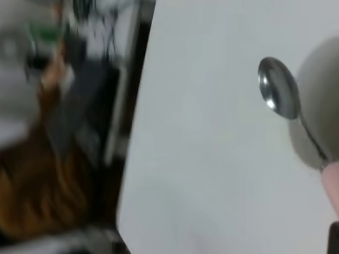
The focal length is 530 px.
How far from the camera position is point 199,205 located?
0.620 metres

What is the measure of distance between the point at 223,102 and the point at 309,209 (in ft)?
0.643

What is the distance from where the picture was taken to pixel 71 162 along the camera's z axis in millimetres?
1643

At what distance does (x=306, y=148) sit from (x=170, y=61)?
48.8 centimetres

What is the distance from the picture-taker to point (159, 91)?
0.795m

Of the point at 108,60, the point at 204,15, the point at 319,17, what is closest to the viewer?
the point at 319,17

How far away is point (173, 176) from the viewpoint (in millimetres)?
705

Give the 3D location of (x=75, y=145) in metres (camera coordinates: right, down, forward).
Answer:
(-0.281, 0.058, 1.600)

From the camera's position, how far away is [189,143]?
667 mm

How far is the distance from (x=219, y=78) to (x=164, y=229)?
230mm

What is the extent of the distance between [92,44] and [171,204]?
975 mm

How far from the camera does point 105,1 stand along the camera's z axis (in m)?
1.527

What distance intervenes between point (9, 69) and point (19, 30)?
204 millimetres

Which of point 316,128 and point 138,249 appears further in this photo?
point 138,249

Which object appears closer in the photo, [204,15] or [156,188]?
[204,15]

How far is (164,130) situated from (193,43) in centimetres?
13.5

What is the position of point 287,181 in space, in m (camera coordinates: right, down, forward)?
(0.102, 0.047, 0.458)

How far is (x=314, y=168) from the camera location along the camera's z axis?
0.284m

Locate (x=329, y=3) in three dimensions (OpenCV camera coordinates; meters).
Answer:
(0.131, -0.101, 0.432)

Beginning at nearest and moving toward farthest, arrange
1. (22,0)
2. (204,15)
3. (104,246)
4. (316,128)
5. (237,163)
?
(316,128) → (237,163) → (204,15) → (22,0) → (104,246)

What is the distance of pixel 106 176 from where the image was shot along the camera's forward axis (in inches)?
65.39

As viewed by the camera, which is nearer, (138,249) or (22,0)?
(138,249)

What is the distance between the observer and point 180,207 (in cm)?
67.2
